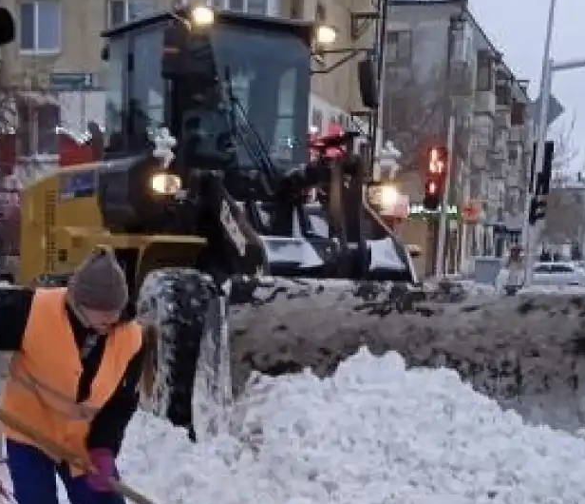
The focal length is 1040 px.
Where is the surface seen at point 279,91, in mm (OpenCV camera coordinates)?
(-109, -1337, 8712)

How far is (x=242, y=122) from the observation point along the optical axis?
27.8 ft

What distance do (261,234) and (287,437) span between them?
2579 mm

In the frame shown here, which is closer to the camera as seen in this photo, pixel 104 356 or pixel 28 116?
pixel 104 356

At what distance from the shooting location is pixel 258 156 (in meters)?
8.46

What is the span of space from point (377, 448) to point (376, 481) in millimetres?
282

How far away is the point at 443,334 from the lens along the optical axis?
6.95m

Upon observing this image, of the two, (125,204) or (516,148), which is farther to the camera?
(516,148)

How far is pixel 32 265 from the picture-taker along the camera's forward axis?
9.81 metres

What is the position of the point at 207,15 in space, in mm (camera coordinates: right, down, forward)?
(-658, -1826, 8015)

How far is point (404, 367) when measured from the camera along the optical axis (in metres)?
6.62

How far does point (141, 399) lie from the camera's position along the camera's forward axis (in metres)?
6.73

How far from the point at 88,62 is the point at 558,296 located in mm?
21975

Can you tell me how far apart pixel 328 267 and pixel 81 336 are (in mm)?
4313

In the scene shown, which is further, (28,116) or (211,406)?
(28,116)

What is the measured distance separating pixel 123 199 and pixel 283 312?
1940 mm

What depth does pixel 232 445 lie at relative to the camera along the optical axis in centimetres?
606

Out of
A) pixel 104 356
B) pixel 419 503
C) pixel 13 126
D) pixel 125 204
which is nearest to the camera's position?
pixel 104 356

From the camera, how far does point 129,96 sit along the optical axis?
903 centimetres

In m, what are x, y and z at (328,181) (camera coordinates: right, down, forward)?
(0.29, -0.58, 8.53)

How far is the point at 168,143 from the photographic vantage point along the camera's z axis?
7.67 m

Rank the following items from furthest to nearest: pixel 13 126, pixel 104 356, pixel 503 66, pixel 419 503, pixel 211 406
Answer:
pixel 503 66 → pixel 13 126 → pixel 211 406 → pixel 419 503 → pixel 104 356

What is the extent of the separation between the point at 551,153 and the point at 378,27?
6.05 metres
